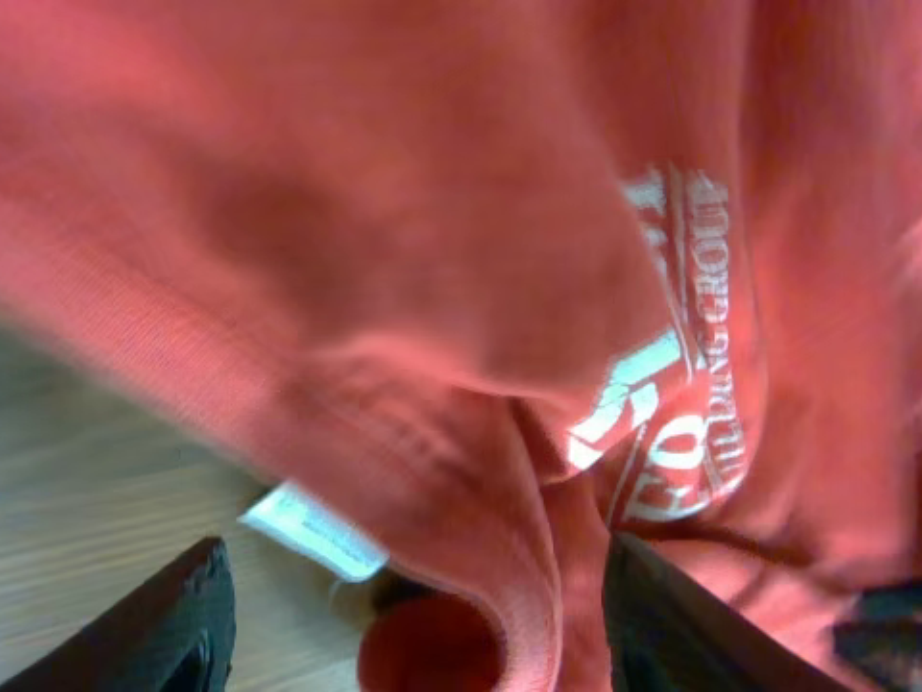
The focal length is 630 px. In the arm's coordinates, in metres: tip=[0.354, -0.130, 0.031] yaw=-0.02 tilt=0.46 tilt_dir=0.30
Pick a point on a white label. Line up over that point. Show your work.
White label: pixel (291, 518)
Going straight down, the gripper lands at: (342, 462)
Offset right in the picture ≈ -0.010 m
Offset up in the picture ≈ -0.014 m
Picture right, in the arm's axes = (cos(yaw), sin(yaw)) = (cos(-0.02), sin(-0.02)) = (1.000, -0.020)
Picture up, in the arm's axes = (-sin(yaw), cos(yaw)) = (0.020, 1.000)
Move = offset right × picture right + offset up × picture up = -0.010 × (1.000, -0.020) + (-0.014) × (0.020, 1.000) = (-0.010, -0.014) m
Target = tip + move = (0.354, -0.130) + (-0.010, -0.014) = (0.344, -0.144) m
Distance to move = √((-0.010)² + (-0.014)²) = 0.017 m
Lined up before the move (within 0.02 m)? 0.017 < 0.02, so yes
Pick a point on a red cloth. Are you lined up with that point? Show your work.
Red cloth: pixel (465, 243)
Going straight down, the gripper lands at: (342, 462)
Offset right in the picture ≈ 0.029 m
Offset up in the picture ≈ 0.042 m
Picture right, in the arm's axes = (cos(yaw), sin(yaw)) = (cos(-0.02), sin(-0.02)) = (1.000, -0.020)
Picture up, in the arm's axes = (-sin(yaw), cos(yaw)) = (0.020, 1.000)
Move = offset right × picture right + offset up × picture up = 0.029 × (1.000, -0.020) + 0.042 × (0.020, 1.000) = (0.030, 0.041) m
Target = tip + move = (0.354, -0.130) + (0.030, 0.041) = (0.384, -0.089) m
Distance to move = √(0.030² + 0.041²) = 0.051 m
Lined up (within 0.02 m)? 0.051 ≥ 0.02, so no
